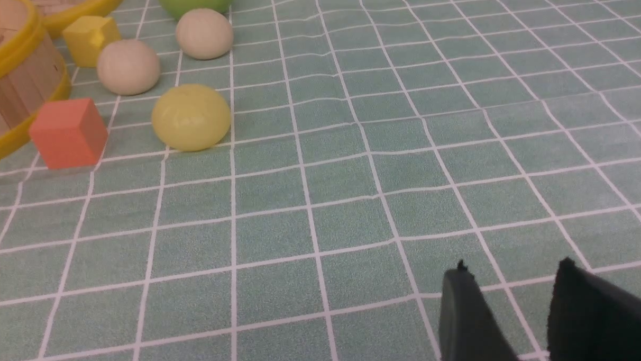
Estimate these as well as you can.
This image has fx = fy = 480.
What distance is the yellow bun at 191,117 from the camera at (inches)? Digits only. 13.2
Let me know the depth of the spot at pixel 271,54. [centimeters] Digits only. 46.0
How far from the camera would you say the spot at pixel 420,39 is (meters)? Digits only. 0.459
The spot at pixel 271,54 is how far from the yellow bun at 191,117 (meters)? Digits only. 0.151
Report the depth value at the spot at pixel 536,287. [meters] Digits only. 0.242
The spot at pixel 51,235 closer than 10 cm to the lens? No.
